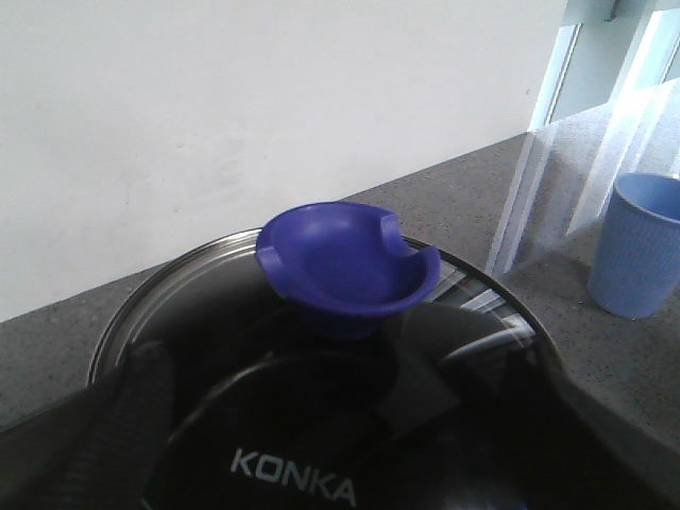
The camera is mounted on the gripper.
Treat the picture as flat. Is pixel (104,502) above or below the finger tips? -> below
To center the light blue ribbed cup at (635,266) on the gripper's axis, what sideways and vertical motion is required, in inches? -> 9.1 right; 3.7 down
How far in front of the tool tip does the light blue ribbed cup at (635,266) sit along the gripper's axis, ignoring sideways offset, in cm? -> 27.2
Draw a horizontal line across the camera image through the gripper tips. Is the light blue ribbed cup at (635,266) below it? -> no
